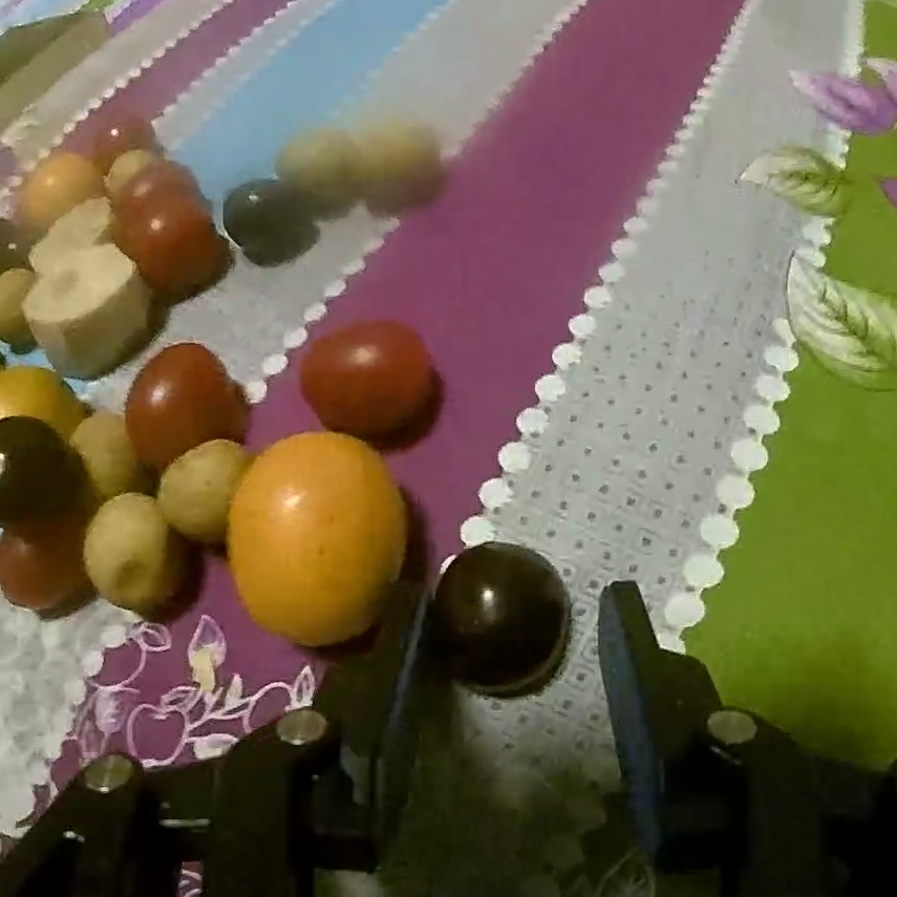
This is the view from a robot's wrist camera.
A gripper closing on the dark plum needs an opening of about 26 millimeters.
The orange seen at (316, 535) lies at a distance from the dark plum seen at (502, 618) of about 35 millimeters.
